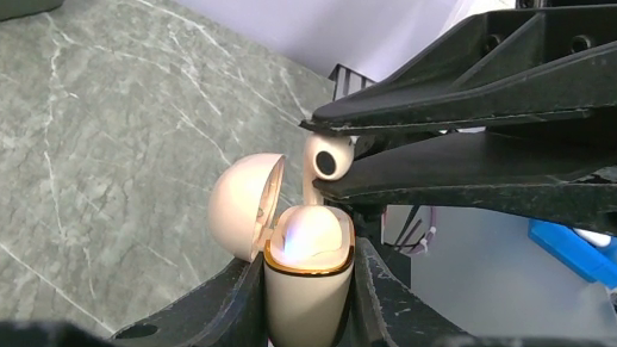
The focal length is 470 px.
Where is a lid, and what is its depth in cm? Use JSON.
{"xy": [245, 193], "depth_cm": 10.8}
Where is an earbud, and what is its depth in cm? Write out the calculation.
Position in the image: (328, 155)
Opposite edges: (304, 168), (345, 171)
Size in the image = √((345 - 304)² + (171 - 168)²) = 41 px
True size ≈ 1.2 cm
Distance from the camera = focal length · true size / size in the image = 470 · 1.2 / 41 = 13.8 cm
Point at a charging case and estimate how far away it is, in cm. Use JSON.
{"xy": [306, 292], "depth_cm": 10.6}
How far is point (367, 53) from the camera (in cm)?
74.1
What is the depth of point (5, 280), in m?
0.337
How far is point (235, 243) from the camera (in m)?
0.107
